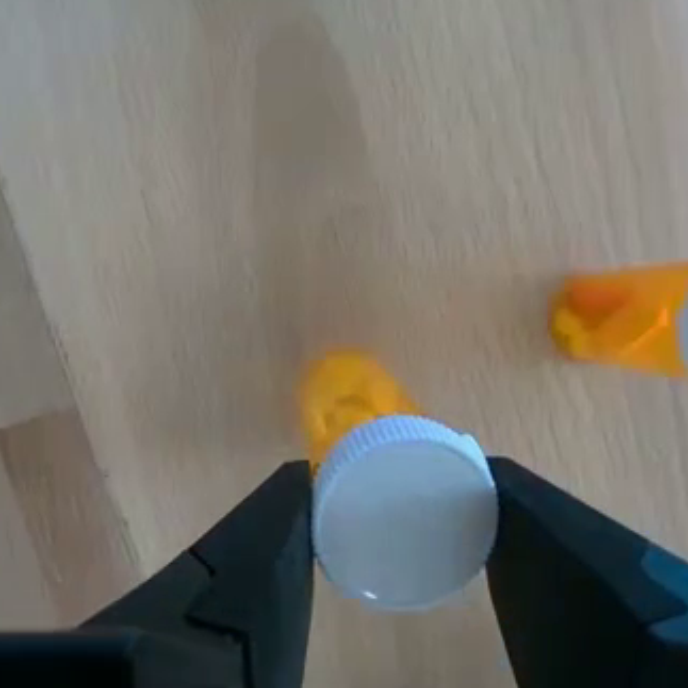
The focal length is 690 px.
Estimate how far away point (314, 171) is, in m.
0.16
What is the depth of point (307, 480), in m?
0.10
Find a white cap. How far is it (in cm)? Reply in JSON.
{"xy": [403, 488], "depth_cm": 9.3}
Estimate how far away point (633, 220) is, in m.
0.17
